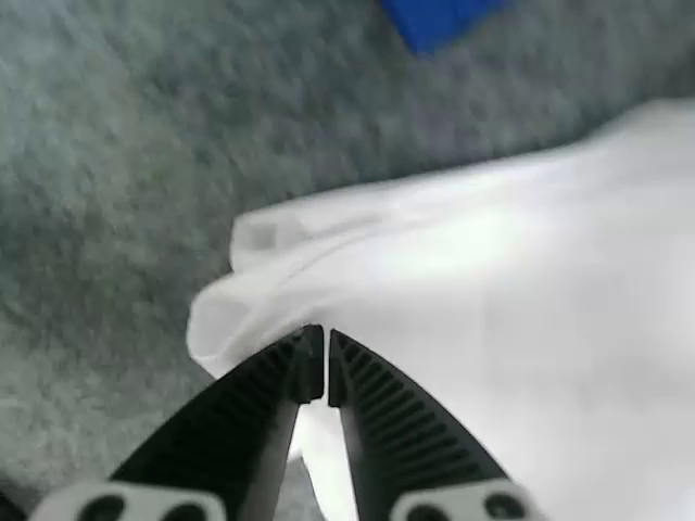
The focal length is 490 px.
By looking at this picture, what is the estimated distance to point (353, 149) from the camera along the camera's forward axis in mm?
123

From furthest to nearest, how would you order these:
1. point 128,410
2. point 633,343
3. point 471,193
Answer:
1. point 128,410
2. point 633,343
3. point 471,193

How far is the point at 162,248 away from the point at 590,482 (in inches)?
6.93

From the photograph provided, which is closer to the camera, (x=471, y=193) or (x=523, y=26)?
(x=523, y=26)

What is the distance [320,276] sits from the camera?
13.5 centimetres

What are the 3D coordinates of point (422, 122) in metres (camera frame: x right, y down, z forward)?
(0.016, -0.034, 0.118)

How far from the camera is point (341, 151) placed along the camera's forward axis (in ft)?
0.405

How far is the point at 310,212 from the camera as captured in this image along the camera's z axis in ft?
0.436

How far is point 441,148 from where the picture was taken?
0.121 metres

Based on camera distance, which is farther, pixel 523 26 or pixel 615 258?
pixel 615 258

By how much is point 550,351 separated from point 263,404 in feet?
0.312

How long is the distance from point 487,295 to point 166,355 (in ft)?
0.353

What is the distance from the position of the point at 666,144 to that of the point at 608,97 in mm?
19

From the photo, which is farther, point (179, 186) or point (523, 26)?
point (179, 186)

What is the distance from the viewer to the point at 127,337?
16.3 cm

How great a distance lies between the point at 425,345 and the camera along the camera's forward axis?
0.508 ft

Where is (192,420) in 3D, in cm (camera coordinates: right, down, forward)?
(-3.1, 3.0, 9.2)

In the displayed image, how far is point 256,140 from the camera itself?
123mm

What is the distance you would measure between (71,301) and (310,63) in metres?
0.108

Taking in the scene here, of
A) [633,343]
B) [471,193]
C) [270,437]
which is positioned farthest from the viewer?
[633,343]

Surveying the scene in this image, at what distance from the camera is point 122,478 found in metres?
0.076

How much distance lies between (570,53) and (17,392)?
0.210 m

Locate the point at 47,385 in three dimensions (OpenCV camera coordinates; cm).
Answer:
(-11.3, 4.6, 17.9)
